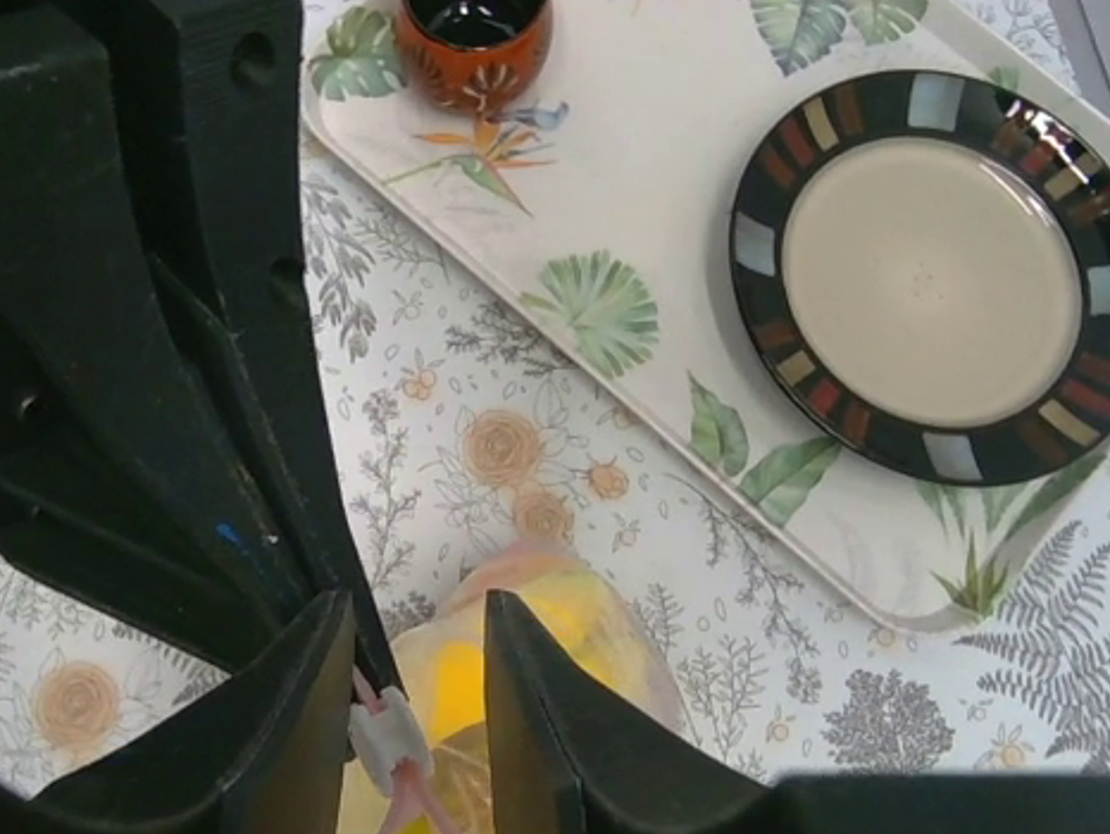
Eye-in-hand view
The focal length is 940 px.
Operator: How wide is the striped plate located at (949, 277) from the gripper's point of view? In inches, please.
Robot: approx. 8.7 inches
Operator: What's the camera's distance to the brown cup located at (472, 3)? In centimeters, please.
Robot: approx. 48.2 centimeters
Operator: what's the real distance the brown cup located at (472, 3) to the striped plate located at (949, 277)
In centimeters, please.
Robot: approx. 28.4 centimeters
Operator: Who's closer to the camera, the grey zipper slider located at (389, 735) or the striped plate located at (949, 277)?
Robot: the grey zipper slider
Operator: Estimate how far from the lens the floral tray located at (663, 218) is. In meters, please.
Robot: approx. 0.491 meters
